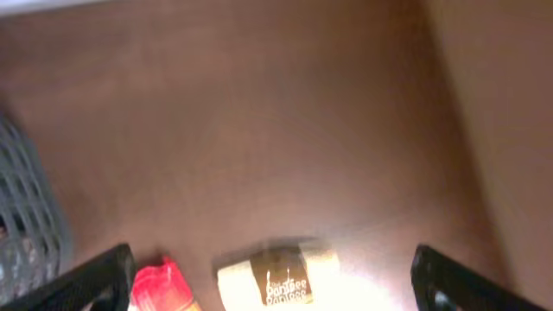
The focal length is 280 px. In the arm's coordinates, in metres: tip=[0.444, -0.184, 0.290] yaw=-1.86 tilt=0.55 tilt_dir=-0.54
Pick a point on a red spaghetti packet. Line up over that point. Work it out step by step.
Red spaghetti packet: at (162, 293)
Where the gripper would land: (242, 202)
Offset right in the image ~ -0.096 m
Offset up in the image ~ -0.107 m
Image right, in the arm's axes = (cos(yaw), sin(yaw)) = (cos(-1.86), sin(-1.86)) = (-0.285, -0.958)
Image up, in the arm's axes = (-sin(yaw), cos(yaw)) = (0.958, -0.285)
Move = offset right * image right + offset up * image up = -0.096 * (-0.285, -0.958) + (-0.107) * (0.958, -0.285) = (-0.075, 0.122) m
Goal = tip + move = (0.444, -0.184) + (-0.075, 0.122) = (0.369, -0.062) m
Distance to move = sqrt((-0.075)**2 + 0.122**2) = 0.143 m
Already lined up (within 0.02 m)? 0.143 >= 0.02, so no
